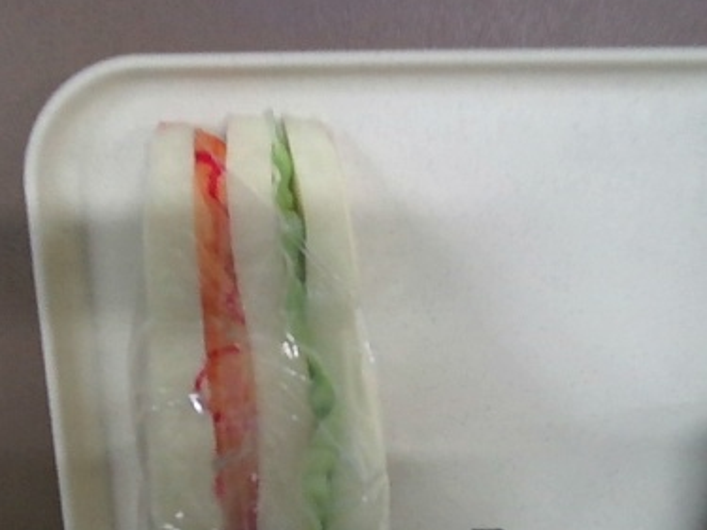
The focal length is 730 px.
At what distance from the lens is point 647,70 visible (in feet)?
0.666

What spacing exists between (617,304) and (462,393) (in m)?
0.052

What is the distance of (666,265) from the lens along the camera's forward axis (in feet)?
0.694

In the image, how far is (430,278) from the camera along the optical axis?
0.703ft

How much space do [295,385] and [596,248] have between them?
10.7 cm

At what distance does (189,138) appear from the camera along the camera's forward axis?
0.626ft

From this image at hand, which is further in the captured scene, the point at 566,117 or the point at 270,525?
the point at 566,117

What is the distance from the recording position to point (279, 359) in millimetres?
152

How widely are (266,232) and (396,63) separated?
0.227 feet

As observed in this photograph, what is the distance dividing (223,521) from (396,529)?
0.334ft

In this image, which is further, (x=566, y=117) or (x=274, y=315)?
(x=566, y=117)

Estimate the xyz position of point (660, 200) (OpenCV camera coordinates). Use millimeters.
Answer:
(87, -18, 209)

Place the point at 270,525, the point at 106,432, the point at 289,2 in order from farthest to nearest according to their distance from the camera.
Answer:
the point at 106,432, the point at 289,2, the point at 270,525

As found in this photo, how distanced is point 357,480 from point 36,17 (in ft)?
0.510

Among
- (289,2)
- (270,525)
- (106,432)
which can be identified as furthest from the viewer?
(106,432)

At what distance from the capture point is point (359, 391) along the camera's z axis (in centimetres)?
15.5

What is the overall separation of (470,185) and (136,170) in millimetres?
95

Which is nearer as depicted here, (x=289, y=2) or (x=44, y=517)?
(x=289, y=2)

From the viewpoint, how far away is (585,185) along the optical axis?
20.9cm

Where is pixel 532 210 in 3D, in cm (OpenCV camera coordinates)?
(5.1, -1.5, 21.0)

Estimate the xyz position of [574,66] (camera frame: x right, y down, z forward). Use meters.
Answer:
(0.060, -0.054, 0.203)

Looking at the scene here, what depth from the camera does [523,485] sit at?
0.224m

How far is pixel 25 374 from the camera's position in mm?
225
